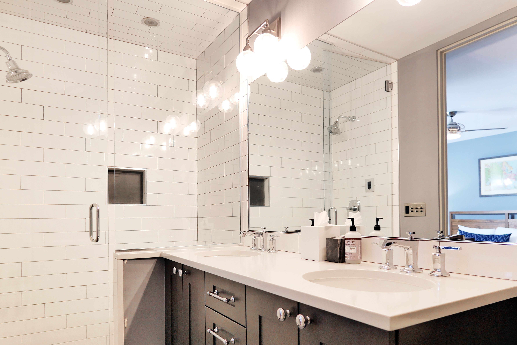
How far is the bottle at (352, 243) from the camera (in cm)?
119.9
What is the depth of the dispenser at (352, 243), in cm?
119.9
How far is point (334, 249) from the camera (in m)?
1.213
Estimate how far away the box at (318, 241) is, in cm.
130.8
